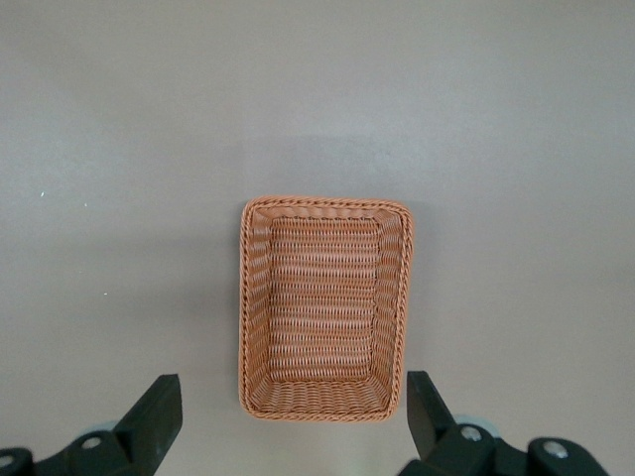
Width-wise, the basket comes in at 24.0 cm.
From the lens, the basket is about 60.0 cm away.
